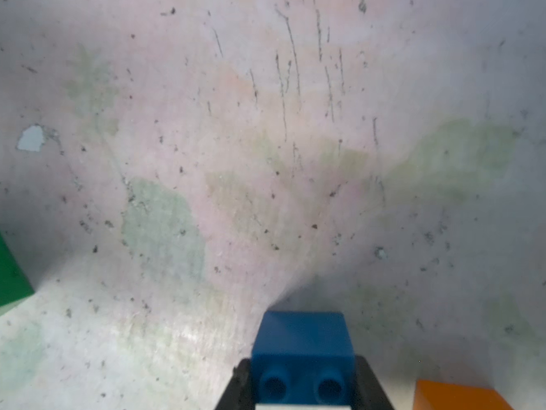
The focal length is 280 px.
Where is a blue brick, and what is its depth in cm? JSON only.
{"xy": [301, 355], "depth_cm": 8.2}
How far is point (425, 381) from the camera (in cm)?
11.3
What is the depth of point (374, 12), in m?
0.107
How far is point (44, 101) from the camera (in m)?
0.114
